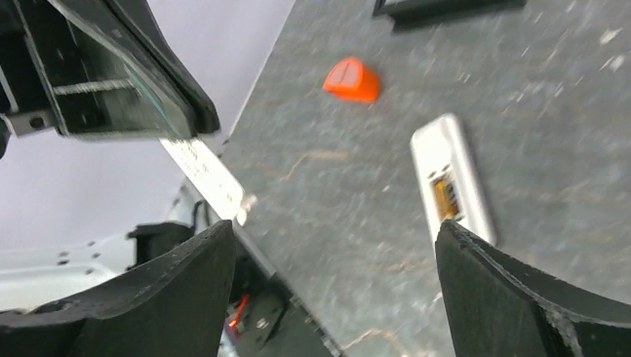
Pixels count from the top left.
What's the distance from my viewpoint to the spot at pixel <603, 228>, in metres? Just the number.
0.27
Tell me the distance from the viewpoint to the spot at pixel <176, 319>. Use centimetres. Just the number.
10
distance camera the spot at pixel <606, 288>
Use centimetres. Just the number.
26
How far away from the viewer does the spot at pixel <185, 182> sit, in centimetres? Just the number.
80
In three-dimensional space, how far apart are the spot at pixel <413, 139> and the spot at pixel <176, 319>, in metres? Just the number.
0.34
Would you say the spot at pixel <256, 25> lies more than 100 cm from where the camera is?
nope
